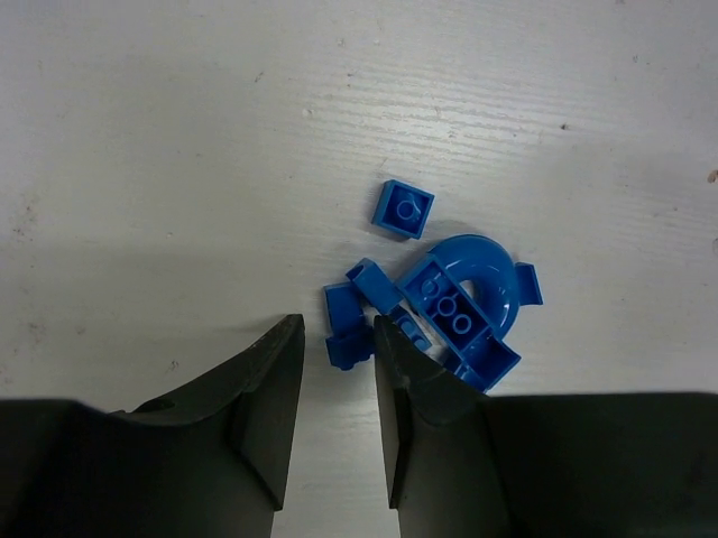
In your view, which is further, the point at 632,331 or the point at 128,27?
the point at 632,331

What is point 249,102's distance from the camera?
0.14 metres

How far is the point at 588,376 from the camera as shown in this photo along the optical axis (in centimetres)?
17.8

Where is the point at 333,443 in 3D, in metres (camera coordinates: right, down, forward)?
(-0.010, 0.062, 0.162)

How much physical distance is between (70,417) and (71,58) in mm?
136

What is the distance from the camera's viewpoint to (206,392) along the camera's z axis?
0.08 m

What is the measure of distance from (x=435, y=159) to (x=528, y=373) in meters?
0.09

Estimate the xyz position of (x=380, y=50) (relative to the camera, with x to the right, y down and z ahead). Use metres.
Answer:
(0.006, -0.075, 0.145)

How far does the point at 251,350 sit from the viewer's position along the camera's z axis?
0.11m

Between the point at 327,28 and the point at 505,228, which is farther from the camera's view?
the point at 505,228

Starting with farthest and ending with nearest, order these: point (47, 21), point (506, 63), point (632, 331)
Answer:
point (632, 331) > point (506, 63) > point (47, 21)

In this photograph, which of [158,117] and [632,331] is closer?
[158,117]

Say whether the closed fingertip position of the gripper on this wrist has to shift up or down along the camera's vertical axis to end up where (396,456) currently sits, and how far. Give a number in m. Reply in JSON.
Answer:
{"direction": "down", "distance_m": 0.021}

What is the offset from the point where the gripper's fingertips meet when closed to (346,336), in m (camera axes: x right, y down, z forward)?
(0.000, 0.005, 0.001)

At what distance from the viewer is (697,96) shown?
0.17 meters

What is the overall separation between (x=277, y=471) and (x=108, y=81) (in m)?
0.12

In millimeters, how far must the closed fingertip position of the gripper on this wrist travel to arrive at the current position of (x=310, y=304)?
14

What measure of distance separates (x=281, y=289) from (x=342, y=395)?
4.5 cm

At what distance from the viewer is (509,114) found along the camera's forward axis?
6.16 inches

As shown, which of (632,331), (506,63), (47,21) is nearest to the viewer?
(47,21)

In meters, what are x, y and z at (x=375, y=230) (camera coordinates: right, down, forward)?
(0.005, -0.016, 0.153)

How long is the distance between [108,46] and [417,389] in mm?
134

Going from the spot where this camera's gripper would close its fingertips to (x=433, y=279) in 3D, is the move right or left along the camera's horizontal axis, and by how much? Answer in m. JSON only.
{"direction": "right", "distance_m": 0.028}

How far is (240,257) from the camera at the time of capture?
0.480 ft

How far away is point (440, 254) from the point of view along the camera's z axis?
0.473ft

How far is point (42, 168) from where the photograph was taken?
13.2 cm

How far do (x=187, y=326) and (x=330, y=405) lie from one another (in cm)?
5.7
